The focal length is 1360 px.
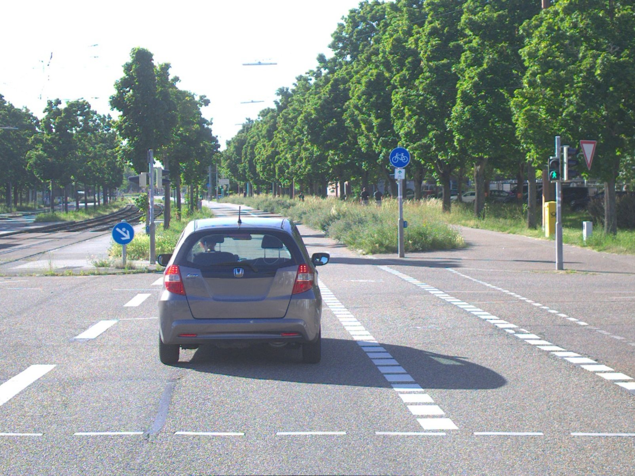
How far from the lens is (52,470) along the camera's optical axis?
845cm

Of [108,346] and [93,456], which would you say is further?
[108,346]

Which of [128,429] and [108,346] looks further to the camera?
[108,346]

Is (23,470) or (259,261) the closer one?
(23,470)

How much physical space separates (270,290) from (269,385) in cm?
105

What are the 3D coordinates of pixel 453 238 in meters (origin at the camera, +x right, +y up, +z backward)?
(4.24, -0.02, -42.30)

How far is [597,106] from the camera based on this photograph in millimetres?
40327

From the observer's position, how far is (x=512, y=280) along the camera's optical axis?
30.2m

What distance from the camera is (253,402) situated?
11.5m

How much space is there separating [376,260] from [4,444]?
1191 inches

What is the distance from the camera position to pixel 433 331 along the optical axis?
18.2 meters

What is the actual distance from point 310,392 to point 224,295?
1.54 metres

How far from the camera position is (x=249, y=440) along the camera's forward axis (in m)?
9.54

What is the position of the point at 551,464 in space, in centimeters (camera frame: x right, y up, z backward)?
(150, -144, -875)

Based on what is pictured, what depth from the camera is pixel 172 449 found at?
9.09 metres

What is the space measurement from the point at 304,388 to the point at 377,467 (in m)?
3.92

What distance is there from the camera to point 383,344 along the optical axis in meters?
16.4

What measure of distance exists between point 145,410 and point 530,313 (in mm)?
10802

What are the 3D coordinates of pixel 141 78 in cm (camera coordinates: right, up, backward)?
(-577, 519, -4444)

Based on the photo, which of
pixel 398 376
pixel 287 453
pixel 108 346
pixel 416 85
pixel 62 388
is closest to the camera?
pixel 287 453

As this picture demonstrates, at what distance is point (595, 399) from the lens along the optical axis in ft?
38.9

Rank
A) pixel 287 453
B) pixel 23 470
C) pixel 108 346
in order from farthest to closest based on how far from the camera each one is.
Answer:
pixel 108 346
pixel 287 453
pixel 23 470

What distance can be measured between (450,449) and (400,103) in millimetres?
66267
